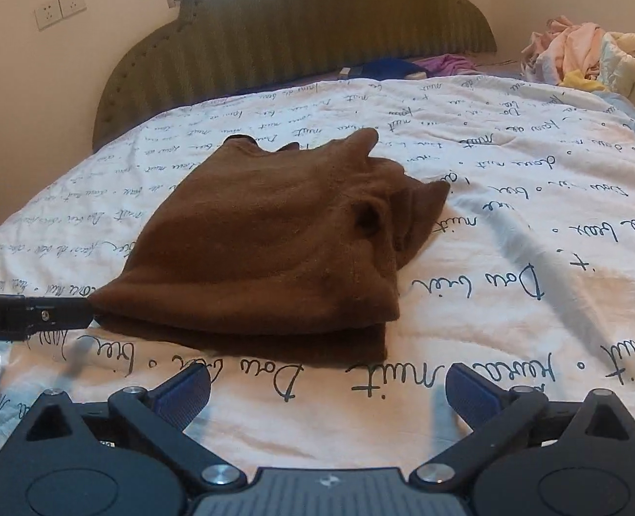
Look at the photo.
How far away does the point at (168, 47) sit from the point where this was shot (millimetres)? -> ~972 mm
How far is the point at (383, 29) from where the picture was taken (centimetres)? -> ~135.4 cm
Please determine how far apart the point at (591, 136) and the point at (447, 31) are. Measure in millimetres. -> ~1611 mm
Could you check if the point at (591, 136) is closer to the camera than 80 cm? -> yes
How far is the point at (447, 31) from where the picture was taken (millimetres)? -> ~1538 mm
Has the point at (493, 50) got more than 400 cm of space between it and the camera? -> no
